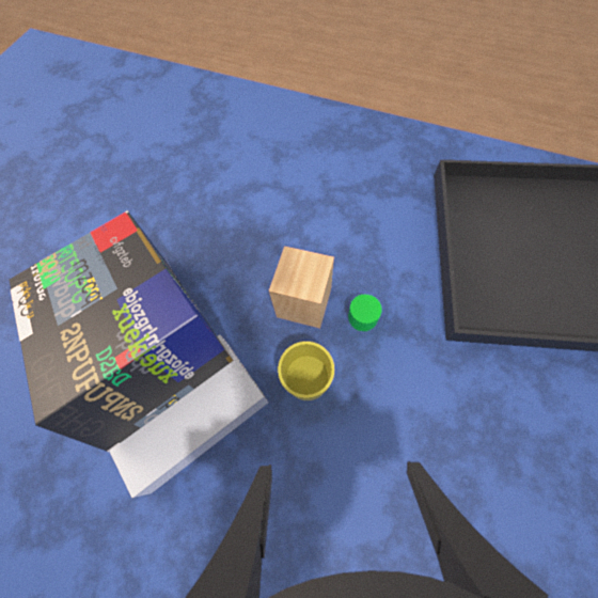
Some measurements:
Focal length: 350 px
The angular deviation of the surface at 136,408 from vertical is 15 degrees.
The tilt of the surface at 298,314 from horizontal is 90 degrees.
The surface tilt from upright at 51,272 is 75 degrees.
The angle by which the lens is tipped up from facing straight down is 24 degrees.
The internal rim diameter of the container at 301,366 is 2.8 cm.
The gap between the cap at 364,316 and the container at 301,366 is 3.0 cm.
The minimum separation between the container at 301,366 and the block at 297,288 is 1.8 cm.
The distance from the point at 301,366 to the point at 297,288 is 5.0 cm.
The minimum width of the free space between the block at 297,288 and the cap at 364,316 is 1.5 cm.
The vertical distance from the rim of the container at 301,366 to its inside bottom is 2.1 cm.
